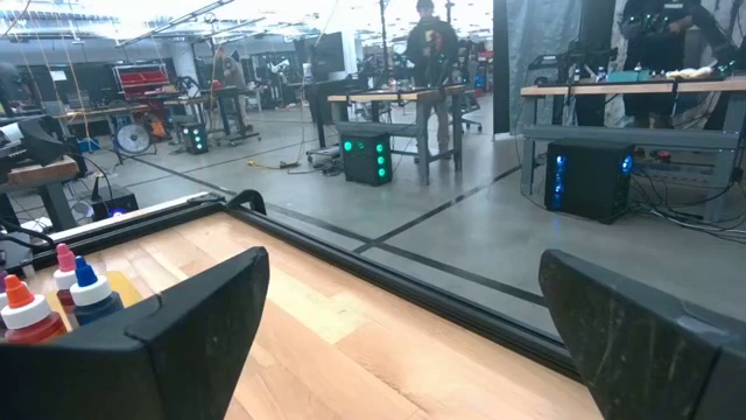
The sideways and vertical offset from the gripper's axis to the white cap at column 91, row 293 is 25 cm left and 12 cm down.
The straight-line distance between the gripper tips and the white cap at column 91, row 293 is 33 cm.
